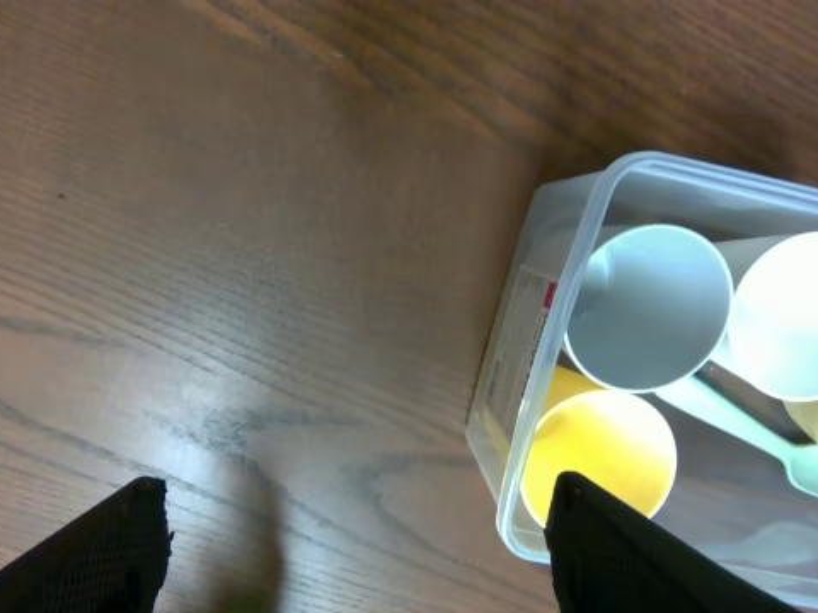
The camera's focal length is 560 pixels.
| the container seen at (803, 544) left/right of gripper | Right. |
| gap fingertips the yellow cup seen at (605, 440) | 232 millimeters. |
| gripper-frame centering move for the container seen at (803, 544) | Right by 318 millimeters; down by 245 millimeters. |
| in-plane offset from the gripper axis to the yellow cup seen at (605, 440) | Right by 132 millimeters; down by 113 millimeters. |
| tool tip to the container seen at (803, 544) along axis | 201 millimeters. |
